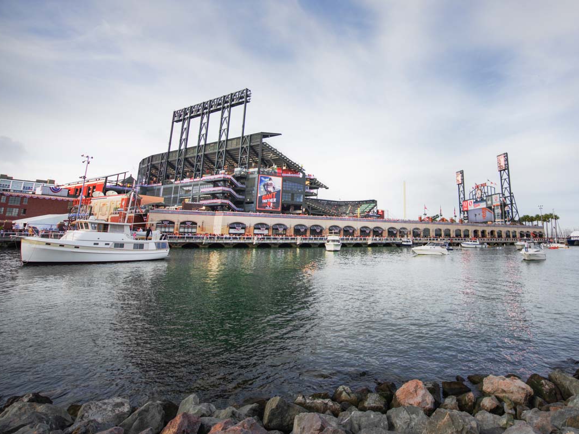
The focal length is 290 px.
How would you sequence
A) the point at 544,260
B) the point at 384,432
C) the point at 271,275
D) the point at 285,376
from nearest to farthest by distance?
the point at 384,432 < the point at 285,376 < the point at 271,275 < the point at 544,260

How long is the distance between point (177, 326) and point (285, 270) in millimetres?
20684

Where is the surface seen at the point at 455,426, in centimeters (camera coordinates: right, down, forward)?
(363, 458, 626)

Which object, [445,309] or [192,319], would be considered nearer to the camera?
[192,319]

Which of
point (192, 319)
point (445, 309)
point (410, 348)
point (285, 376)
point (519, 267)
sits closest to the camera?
point (285, 376)

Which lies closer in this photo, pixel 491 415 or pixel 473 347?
pixel 491 415

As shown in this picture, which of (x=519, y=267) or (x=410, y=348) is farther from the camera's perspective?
(x=519, y=267)

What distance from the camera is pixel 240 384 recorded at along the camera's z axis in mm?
9398

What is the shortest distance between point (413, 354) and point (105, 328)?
1419 cm

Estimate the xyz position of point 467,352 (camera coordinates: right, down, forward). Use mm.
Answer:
(7502, 5728, 12077)

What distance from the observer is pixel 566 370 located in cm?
1063

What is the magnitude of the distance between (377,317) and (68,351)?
14.7 m

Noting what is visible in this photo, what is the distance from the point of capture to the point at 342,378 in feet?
32.4

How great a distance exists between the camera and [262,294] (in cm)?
2176

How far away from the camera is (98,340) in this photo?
41.3ft

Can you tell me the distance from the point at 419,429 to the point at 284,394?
12.8 feet

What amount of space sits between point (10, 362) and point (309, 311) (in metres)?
13.4

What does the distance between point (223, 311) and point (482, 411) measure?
43.4ft

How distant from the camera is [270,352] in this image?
11.8m

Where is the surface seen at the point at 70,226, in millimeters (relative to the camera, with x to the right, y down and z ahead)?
(-38721, 1803, 51336)

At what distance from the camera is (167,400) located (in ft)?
27.1

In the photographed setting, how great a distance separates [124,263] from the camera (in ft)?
128

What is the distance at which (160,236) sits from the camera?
197 ft
